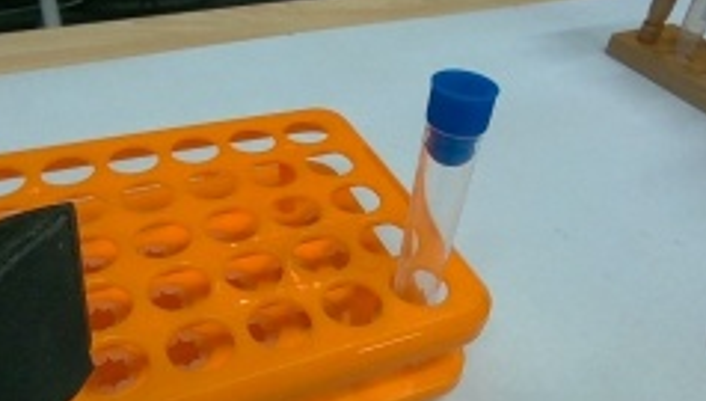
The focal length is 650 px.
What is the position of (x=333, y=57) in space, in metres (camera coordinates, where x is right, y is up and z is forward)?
(-0.013, 0.092, 0.415)

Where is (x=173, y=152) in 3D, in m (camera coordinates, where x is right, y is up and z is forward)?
(-0.073, 0.019, 0.262)

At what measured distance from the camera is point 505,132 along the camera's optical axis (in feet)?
1.21

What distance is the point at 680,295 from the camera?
0.28 meters

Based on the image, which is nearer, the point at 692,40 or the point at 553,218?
the point at 553,218

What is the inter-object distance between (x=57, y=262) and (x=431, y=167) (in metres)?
0.10

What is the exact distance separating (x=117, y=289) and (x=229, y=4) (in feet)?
6.24

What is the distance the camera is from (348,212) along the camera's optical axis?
0.23m

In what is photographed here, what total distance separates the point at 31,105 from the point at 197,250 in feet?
0.64

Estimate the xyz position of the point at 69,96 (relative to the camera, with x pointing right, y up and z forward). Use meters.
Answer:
(-0.154, 0.056, 0.346)

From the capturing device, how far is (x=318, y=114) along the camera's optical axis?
26.9cm

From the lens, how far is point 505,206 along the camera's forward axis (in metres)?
0.31

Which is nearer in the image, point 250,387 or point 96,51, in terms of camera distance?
point 250,387

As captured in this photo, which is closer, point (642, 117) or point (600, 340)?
point (600, 340)

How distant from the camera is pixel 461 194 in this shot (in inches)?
6.76

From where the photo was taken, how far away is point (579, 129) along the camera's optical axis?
15.00 inches

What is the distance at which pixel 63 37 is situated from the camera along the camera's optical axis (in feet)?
1.45

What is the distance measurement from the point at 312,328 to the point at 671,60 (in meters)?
0.36

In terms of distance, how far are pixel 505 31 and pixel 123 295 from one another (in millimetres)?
378

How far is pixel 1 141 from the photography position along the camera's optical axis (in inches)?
12.13

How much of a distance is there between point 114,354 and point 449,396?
11.5 centimetres

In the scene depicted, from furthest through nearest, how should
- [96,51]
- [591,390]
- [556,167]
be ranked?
1. [96,51]
2. [556,167]
3. [591,390]

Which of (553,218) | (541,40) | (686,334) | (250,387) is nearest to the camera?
(250,387)
